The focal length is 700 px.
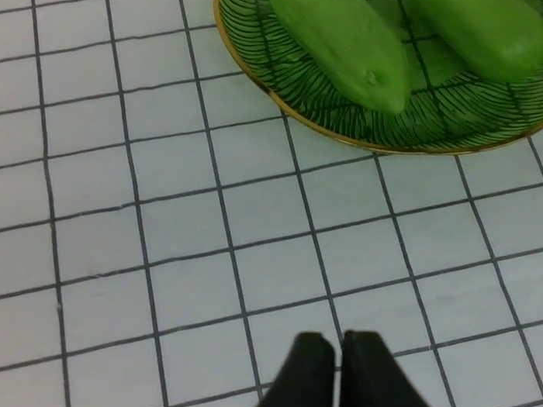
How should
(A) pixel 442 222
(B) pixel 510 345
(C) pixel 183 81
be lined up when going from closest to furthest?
1. (B) pixel 510 345
2. (A) pixel 442 222
3. (C) pixel 183 81

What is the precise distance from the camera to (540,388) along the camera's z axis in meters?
0.360

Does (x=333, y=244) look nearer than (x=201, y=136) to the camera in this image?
Yes

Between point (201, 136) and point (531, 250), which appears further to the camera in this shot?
point (201, 136)

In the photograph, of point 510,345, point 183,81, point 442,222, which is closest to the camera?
point 510,345

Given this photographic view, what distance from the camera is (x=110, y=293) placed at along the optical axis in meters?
0.392

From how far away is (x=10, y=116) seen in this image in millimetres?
443

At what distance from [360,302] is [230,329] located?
0.237ft

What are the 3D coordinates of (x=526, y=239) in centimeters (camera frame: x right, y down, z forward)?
(14.7, 2.1, 39.5)

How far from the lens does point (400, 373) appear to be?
98mm

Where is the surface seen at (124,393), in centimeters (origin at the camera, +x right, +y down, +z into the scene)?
(-7.5, 9.8, 36.8)

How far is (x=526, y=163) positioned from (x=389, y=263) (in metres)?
0.108

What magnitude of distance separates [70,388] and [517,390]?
0.232 meters

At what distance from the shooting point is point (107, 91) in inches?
17.65

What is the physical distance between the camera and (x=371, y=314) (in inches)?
14.98

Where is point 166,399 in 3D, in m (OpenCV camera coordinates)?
(-0.054, 0.101, 0.366)

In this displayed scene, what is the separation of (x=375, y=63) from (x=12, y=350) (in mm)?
252

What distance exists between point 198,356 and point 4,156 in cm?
17.1

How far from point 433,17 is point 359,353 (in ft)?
1.225

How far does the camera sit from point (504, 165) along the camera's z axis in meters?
0.416

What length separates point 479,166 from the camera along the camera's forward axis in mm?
416

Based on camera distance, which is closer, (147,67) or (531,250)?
(531,250)

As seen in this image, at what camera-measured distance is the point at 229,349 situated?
1.232 feet
